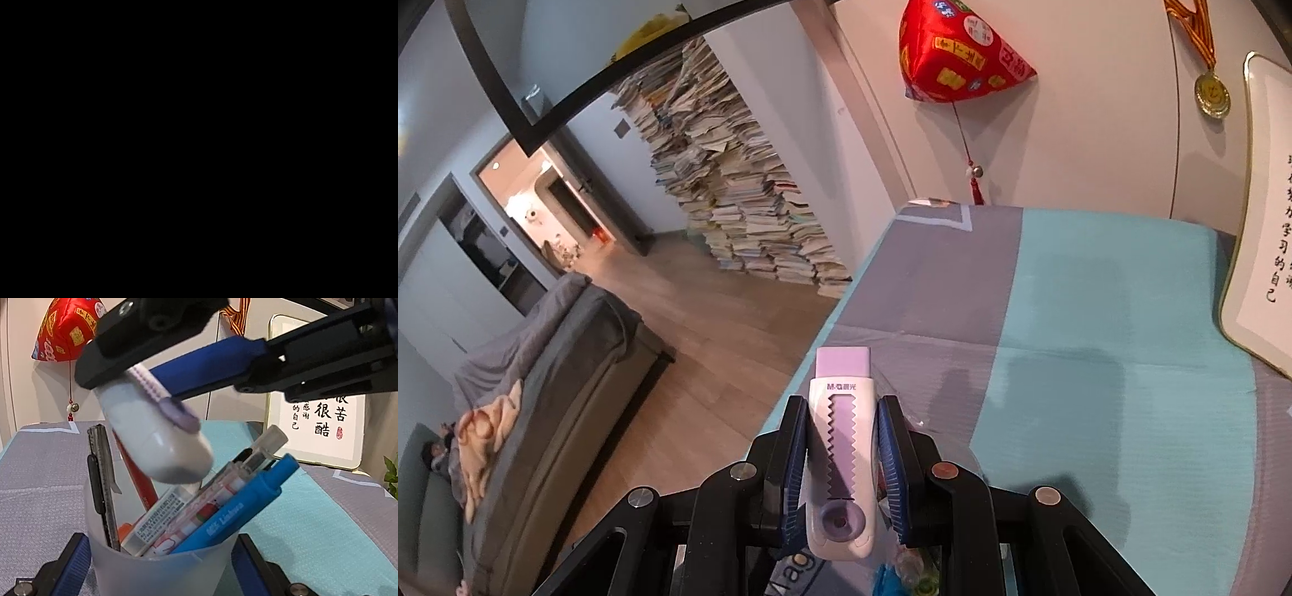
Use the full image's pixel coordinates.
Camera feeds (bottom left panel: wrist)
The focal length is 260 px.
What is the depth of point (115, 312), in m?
0.06
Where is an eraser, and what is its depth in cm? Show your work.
Location: (159, 441)
Edge pixels: (125, 449), (189, 407)
Apparent size = sqrt((189 - 125)^2 + (449 - 407)^2) = 77 px
True size ≈ 2.2 cm
Distance = focal length * true size / apparent size = 260 * 2.2 / 77 = 7.4 cm
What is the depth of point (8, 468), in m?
0.28
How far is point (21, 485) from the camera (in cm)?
25.5
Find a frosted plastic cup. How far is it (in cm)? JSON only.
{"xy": [160, 593], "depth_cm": 9.6}
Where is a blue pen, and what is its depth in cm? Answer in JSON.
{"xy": [235, 513], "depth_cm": 8.4}
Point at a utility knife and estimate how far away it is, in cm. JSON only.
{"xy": [102, 483], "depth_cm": 10.5}
